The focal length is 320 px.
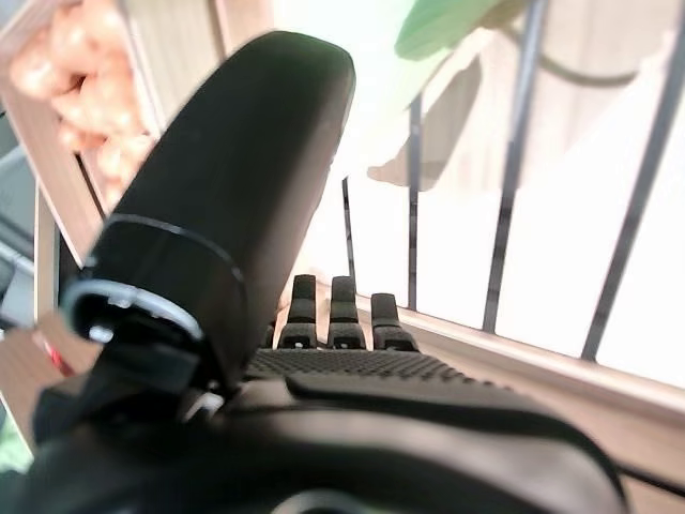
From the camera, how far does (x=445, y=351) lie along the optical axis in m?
0.303

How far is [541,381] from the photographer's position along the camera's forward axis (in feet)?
0.871

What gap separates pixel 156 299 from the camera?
0.049 meters

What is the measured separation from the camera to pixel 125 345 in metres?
0.052

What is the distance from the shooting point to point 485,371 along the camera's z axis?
0.281m

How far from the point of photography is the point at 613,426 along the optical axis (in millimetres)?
226

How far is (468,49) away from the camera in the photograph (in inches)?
8.84
